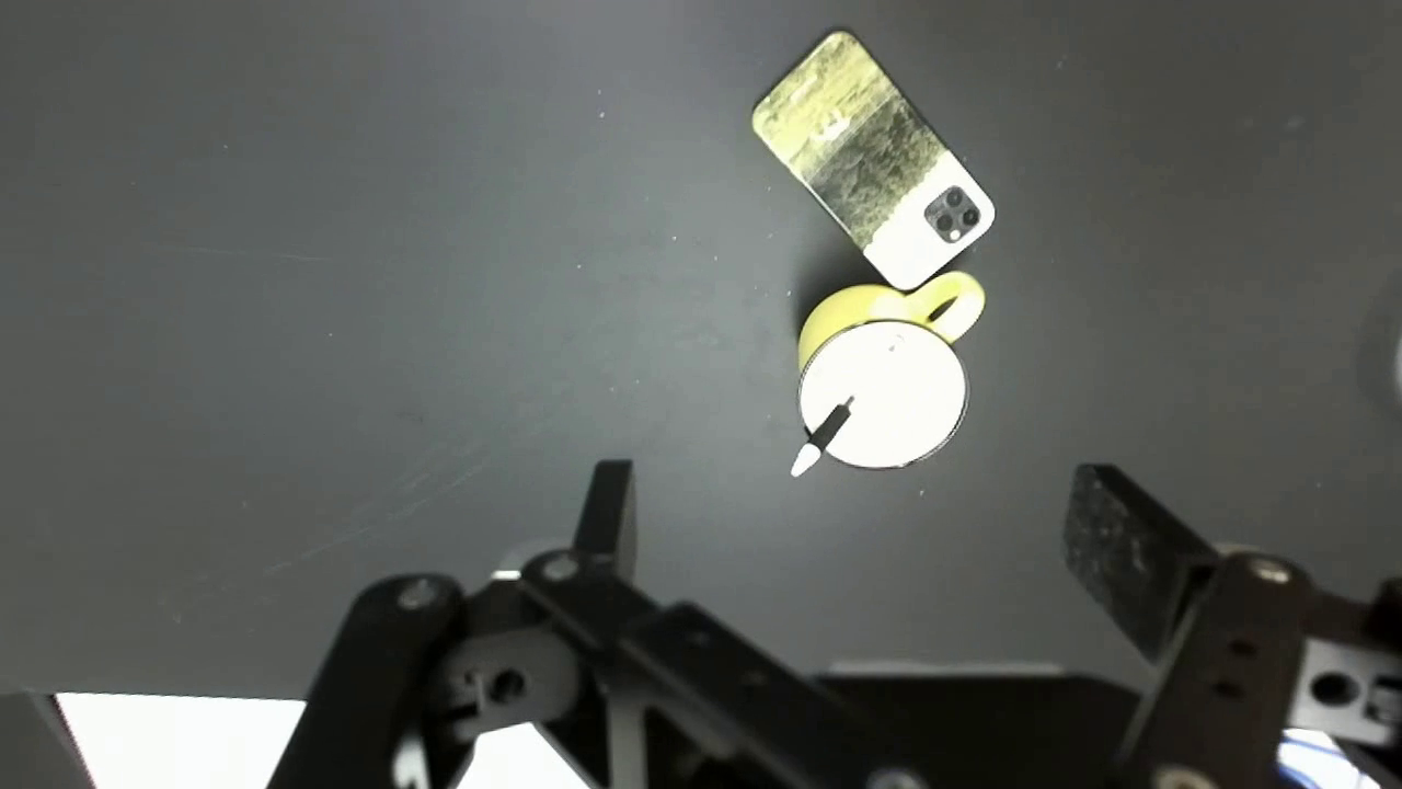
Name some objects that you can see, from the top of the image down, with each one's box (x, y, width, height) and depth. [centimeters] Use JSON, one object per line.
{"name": "smartphone", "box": [752, 31, 243, 259], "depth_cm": 46.9}
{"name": "yellow mug", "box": [798, 272, 188, 98], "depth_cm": 49.2}

